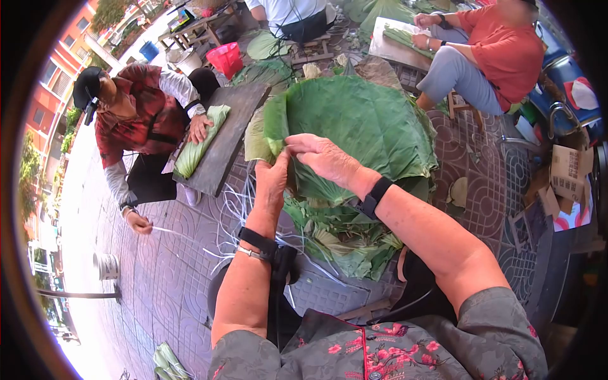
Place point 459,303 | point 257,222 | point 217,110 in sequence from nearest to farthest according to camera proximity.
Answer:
point 459,303
point 257,222
point 217,110

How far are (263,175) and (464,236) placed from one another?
1.101ft

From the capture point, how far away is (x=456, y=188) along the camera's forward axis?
73.8 centimetres

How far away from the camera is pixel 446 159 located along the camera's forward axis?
81.6 centimetres

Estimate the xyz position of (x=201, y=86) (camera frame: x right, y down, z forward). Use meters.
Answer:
(-0.482, -0.447, 0.639)

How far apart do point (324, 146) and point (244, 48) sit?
1.65 m

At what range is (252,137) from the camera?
1.294 ft

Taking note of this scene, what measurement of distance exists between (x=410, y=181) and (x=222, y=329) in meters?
0.48

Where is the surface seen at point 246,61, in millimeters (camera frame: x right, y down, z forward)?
(-521, -1009, 1196)

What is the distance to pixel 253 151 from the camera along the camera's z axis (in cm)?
37.5

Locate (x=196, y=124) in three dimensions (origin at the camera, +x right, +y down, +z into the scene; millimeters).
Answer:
(-448, -255, 611)

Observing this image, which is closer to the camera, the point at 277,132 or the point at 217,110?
the point at 277,132

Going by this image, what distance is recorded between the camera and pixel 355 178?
0.961 ft

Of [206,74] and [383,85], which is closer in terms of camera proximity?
[383,85]

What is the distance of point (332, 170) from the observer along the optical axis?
0.994 ft

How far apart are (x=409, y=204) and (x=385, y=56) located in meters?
0.76

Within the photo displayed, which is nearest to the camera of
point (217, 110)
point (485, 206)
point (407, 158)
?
point (407, 158)

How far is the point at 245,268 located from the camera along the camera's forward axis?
10.68 inches

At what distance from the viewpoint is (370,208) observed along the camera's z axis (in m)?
0.30

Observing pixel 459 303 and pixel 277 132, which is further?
pixel 277 132

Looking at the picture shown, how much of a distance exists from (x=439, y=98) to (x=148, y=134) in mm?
1266

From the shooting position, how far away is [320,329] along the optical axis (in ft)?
1.19

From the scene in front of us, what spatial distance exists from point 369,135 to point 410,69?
105.9cm
